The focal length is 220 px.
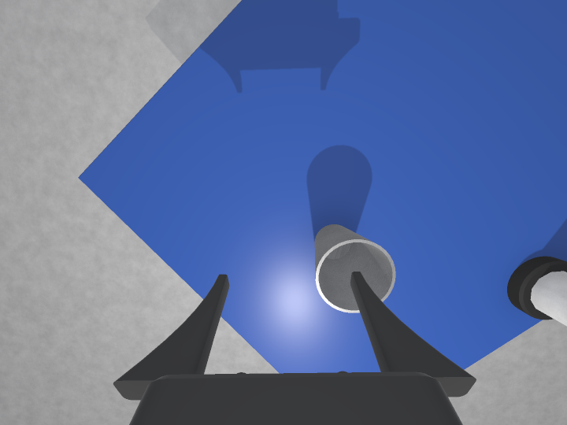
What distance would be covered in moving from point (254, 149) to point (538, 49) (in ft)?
1.206

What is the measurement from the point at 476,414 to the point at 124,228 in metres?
2.256

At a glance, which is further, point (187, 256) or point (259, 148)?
point (187, 256)

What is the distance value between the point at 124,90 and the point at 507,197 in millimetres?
1366

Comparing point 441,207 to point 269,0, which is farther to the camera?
point 441,207

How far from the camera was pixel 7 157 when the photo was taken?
107.8 centimetres

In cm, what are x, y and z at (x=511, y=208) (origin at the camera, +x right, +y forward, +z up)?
(31.5, 30.4, 0.6)

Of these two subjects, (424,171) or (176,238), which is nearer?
(424,171)

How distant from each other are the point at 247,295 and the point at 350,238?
20.0cm

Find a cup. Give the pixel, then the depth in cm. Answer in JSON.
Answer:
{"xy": [349, 262], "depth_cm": 29.8}

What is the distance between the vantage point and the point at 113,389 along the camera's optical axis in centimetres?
132.5

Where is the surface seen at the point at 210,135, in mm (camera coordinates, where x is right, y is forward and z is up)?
(-98, 295, 103)

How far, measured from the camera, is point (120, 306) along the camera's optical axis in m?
1.218

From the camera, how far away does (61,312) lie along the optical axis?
1233 millimetres

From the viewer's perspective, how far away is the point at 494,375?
124.6cm

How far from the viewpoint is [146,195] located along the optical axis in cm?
31.2

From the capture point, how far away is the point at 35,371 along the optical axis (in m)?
1.311

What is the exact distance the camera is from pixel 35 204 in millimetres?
1119
